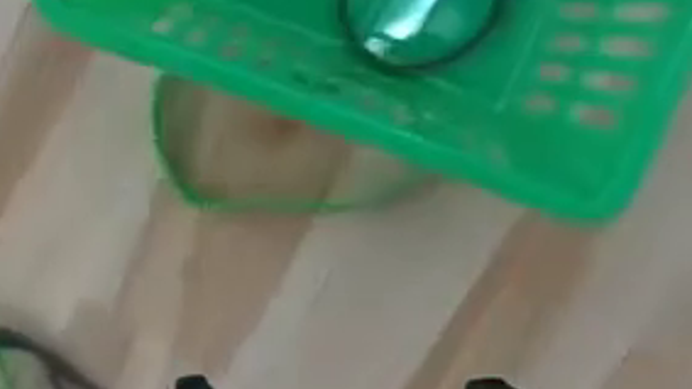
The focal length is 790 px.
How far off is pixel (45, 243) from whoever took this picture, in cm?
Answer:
About 20 centimetres.
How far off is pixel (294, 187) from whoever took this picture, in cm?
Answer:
About 20 centimetres.
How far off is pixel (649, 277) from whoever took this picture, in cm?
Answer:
About 22 centimetres.
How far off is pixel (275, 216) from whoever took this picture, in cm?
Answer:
About 21 centimetres.
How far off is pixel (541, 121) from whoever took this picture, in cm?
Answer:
About 18 centimetres.
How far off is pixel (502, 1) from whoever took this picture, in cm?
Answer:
About 20 centimetres.
